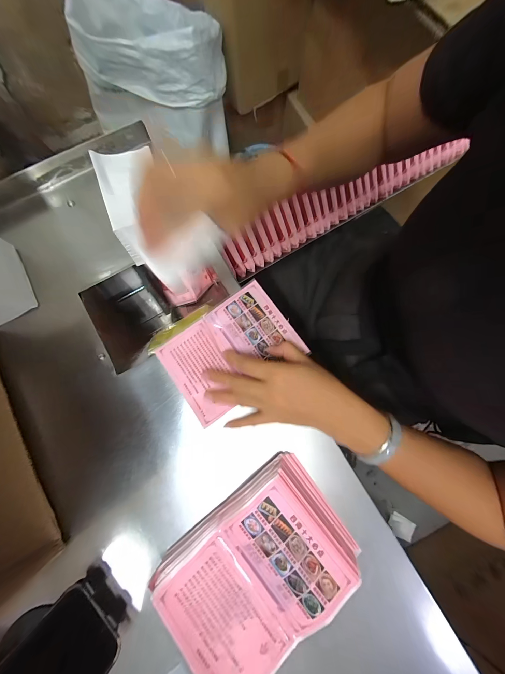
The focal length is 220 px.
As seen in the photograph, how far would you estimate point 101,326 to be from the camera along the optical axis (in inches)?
14.96

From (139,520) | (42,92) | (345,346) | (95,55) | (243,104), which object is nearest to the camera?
(139,520)

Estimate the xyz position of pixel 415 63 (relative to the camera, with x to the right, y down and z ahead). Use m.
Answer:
(0.166, -0.278, 0.228)

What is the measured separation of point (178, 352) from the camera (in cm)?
28.8

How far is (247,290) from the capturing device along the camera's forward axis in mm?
296

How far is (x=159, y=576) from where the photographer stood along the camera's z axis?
0.734 ft

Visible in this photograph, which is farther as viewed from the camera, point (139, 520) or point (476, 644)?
point (476, 644)

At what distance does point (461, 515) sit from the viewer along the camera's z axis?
0.227 meters

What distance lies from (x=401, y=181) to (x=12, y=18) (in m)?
1.472

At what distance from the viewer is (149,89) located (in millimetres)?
540

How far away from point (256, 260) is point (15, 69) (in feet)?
4.662

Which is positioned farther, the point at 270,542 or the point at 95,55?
the point at 95,55

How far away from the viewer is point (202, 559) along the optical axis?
0.744 feet

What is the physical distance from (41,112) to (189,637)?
1741 millimetres

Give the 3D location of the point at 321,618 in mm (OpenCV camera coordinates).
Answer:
(64, 262, 209)

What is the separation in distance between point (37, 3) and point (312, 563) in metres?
1.743

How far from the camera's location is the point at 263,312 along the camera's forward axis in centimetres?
29.2

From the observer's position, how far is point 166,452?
26.9 centimetres

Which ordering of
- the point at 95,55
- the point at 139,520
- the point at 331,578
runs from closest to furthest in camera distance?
the point at 331,578
the point at 139,520
the point at 95,55

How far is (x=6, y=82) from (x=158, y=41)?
3.302ft

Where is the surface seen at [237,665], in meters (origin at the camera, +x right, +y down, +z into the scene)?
(-0.013, 0.299, 0.204)

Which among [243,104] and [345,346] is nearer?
[345,346]

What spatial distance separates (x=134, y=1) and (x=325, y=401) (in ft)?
3.582
